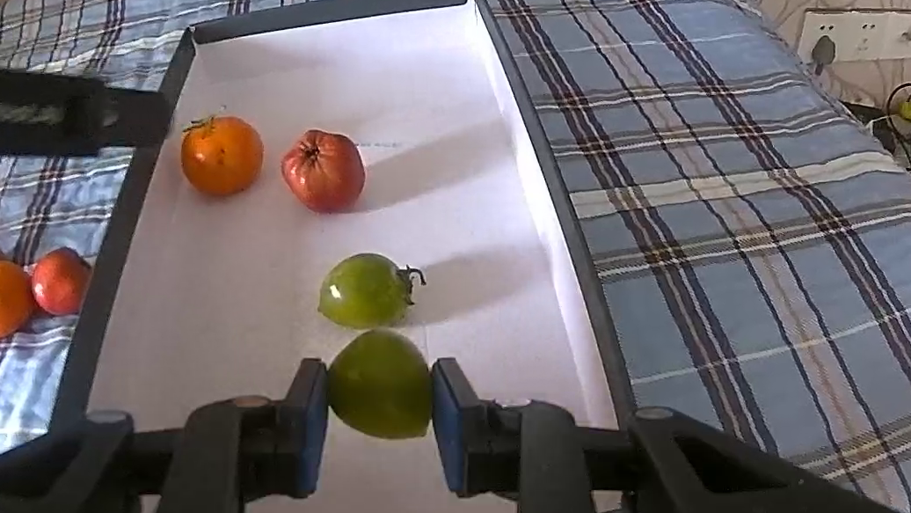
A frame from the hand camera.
[request] Shifting my gaze from the wall socket to the red fruit at (322, 167) in this shot, do my eyes move right or left?
[reply] left
[request] To tow the wall socket over to the green fruit at (381, 382), which way should the robot drag it, left or right?
[reply] left
[request] Suppose a cable pulls the red fruit at (322, 167) and the green fruit at (381, 382) toward the lens at the same speed. Does the green fruit at (381, 382) arrive first?
[reply] yes
[request] Suppose you tipped the photo onto its side so its top edge faced right. Which of the green fruit at (381, 382) or the wall socket would sit nearer the right edge?
[reply] the wall socket
[request] If the image were flipped top to bottom before planning, on which side, right or left, would the white tray at (214, 314) appear?
[reply] left
